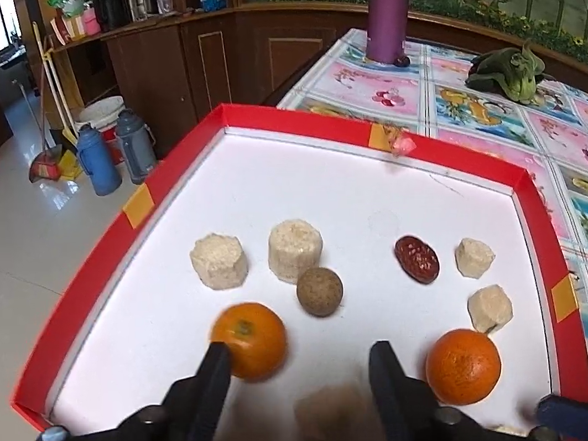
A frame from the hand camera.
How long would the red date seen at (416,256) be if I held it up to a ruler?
28 mm
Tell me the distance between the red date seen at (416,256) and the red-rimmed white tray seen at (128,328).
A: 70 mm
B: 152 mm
B
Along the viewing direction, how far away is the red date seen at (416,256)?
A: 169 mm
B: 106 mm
A
